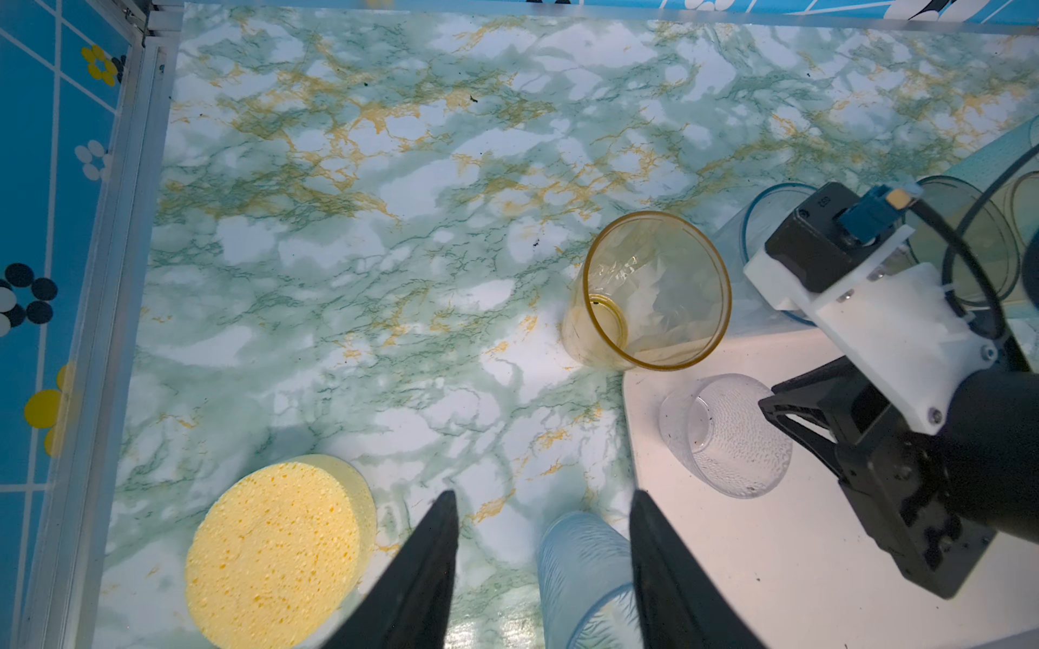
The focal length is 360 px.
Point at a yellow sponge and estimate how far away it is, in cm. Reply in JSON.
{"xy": [279, 553], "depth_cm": 23.2}
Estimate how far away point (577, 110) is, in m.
0.38
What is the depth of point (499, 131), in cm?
36.3
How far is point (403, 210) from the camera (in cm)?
33.1
